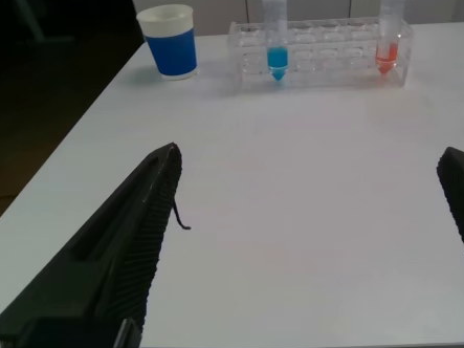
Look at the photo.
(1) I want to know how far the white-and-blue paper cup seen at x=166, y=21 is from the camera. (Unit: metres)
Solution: 0.453 m
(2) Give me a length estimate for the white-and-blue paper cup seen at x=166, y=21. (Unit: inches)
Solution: 4.2 in
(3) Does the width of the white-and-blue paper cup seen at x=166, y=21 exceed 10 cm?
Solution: No
